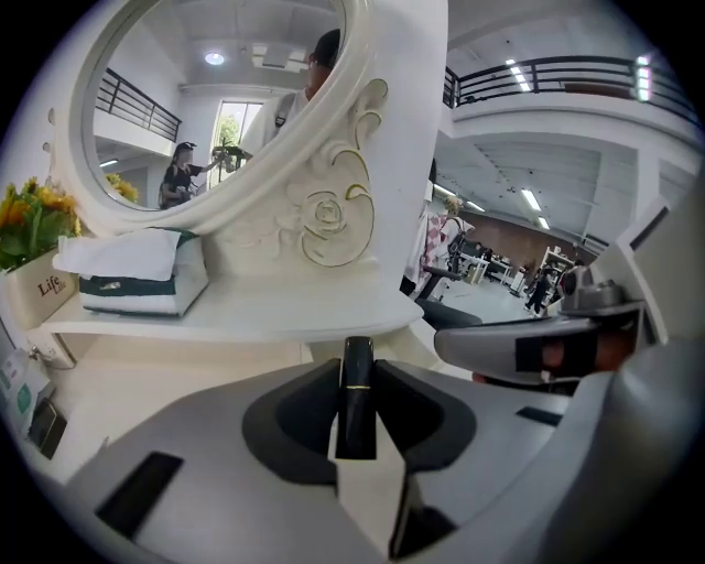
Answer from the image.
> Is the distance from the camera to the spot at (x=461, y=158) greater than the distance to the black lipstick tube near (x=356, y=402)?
Yes
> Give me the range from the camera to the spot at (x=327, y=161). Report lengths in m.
Roughly 0.195 m
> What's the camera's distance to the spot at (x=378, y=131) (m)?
Roughly 0.231 m
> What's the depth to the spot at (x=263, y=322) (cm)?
Roughly 15.0 cm
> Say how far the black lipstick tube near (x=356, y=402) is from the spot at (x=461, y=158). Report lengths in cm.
Roughly 401.6 cm
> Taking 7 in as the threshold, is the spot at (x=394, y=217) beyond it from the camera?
Yes
